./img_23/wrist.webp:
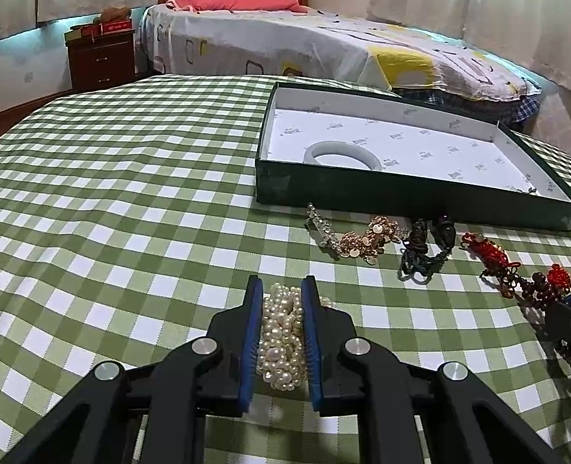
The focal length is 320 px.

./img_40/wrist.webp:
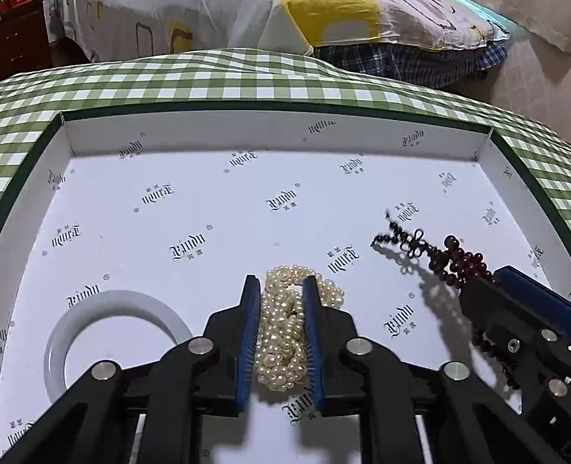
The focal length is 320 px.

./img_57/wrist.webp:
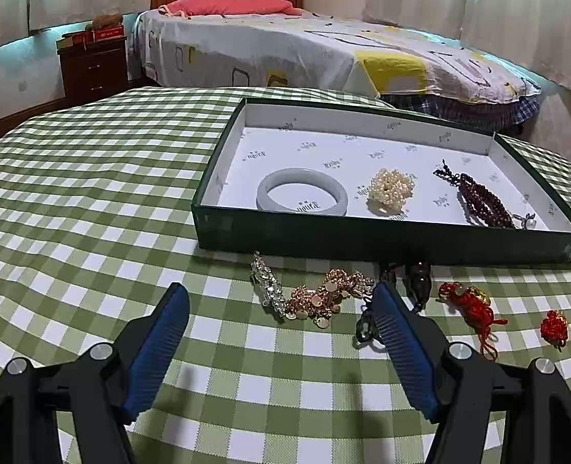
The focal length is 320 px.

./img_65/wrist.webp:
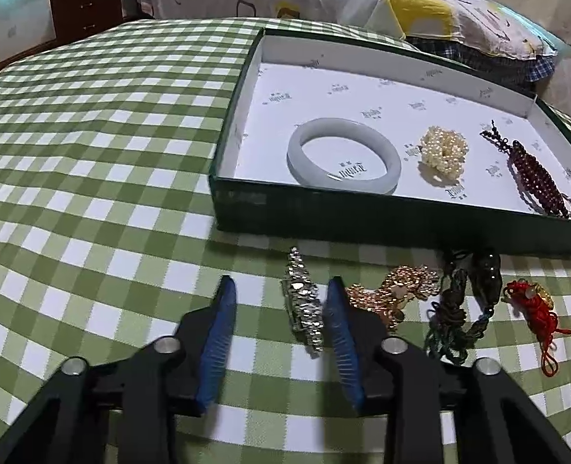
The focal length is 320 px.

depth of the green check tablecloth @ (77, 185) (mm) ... 157
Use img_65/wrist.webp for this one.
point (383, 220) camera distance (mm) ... 136
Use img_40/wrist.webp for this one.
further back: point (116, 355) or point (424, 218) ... point (424, 218)
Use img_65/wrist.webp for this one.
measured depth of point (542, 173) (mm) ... 202
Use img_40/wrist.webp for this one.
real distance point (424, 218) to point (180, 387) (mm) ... 168
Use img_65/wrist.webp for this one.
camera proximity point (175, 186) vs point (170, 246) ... point (170, 246)
